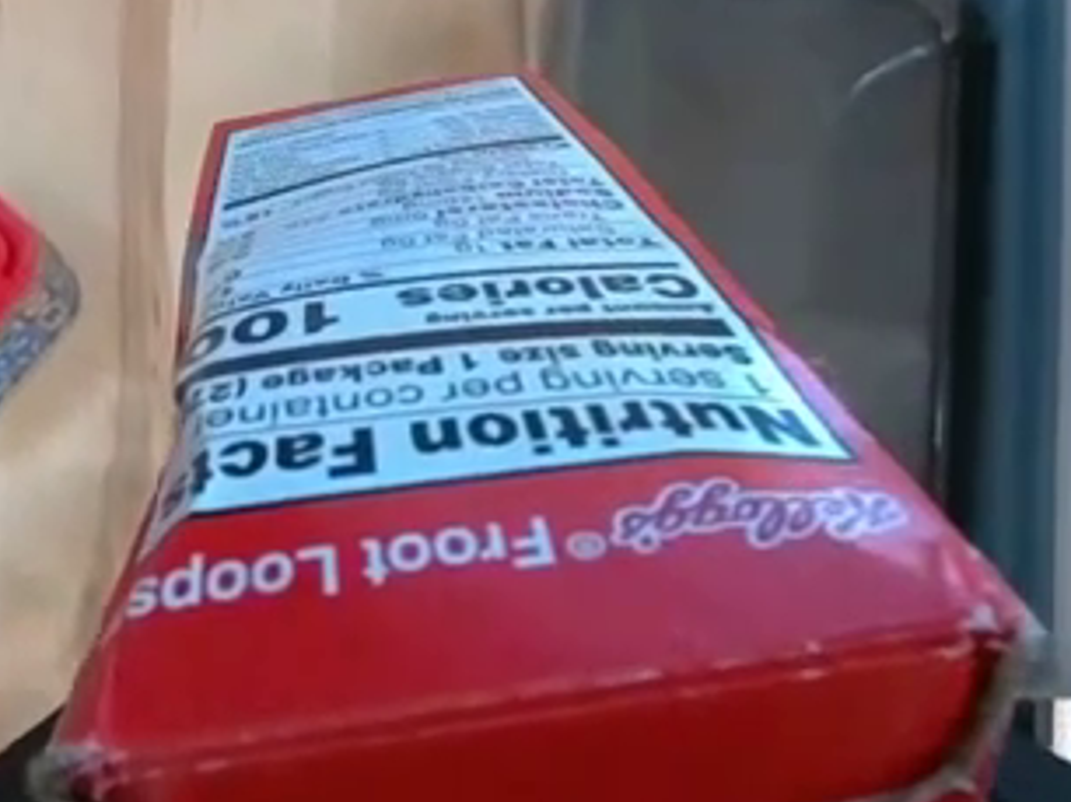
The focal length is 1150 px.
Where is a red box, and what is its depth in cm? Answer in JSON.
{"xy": [533, 723], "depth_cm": 4.2}
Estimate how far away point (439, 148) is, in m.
0.101
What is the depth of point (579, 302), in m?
0.069
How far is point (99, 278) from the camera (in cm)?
30.2
